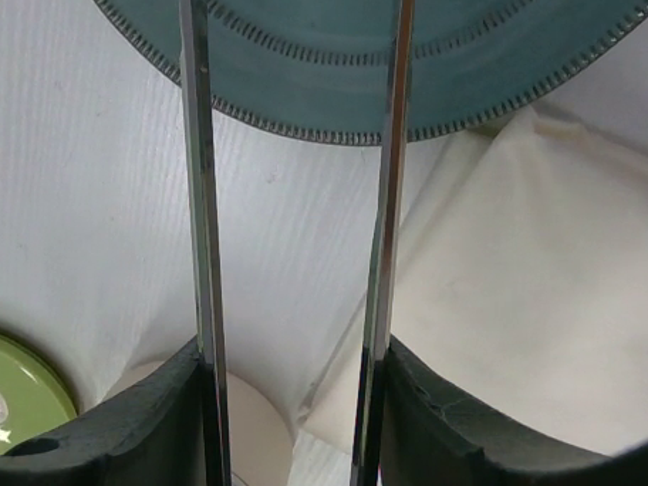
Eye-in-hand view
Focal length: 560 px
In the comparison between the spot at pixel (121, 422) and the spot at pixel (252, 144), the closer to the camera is the spot at pixel (121, 422).
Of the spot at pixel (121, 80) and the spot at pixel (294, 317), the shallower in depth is the spot at pixel (121, 80).
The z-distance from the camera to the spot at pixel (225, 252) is 10.2 inches.
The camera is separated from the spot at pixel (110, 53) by 8.9 inches.
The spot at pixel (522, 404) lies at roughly 10.1 inches from the camera.
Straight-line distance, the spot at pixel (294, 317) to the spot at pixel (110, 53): 5.6 inches.
